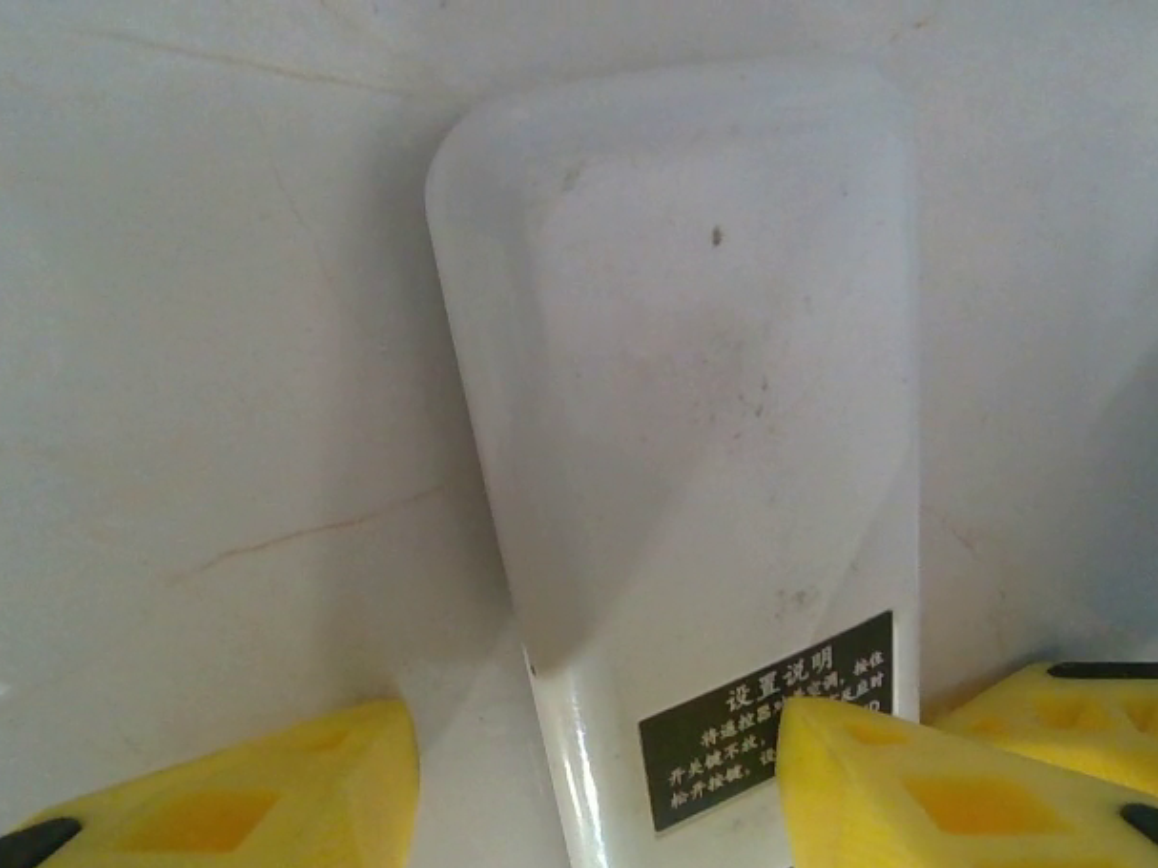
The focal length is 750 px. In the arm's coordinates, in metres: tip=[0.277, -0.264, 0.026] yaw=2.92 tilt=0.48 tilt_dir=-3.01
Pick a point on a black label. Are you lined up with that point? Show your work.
Black label: at (706, 748)
Spot straight below the gripper: (595, 735)
Error right in the picture: about 0.010 m
Error up in the picture: about 0.002 m
Picture right, in the arm's axes = (cos(yaw), sin(yaw)) = (cos(2.92), sin(2.92)) = (-0.976, 0.220)
Picture up, in the arm's axes = (-sin(yaw), cos(yaw)) = (-0.220, -0.976)
Move = error right * picture right + error up * picture up = 0.010 * (-0.976, 0.220) + 0.002 * (-0.220, -0.976) = (-0.010, 0.000) m
New position = tip + move = (0.277, -0.264) + (-0.010, 0.000) = (0.267, -0.264) m
Distance to move = sqrt((-0.010)^2 + 0.000^2) = 0.010 m
Lined up (within 0.02 m)? 0.010 < 0.02, so yes
